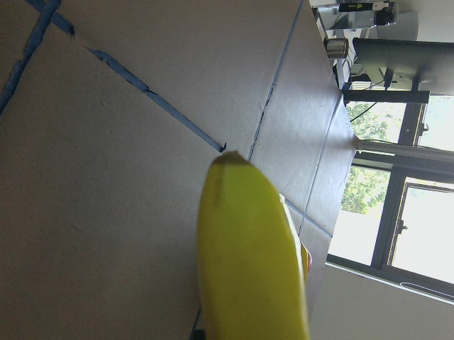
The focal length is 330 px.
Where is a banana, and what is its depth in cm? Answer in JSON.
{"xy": [251, 281], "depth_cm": 10.4}
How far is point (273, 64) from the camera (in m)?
0.62
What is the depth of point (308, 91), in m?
0.80
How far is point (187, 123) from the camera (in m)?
0.44
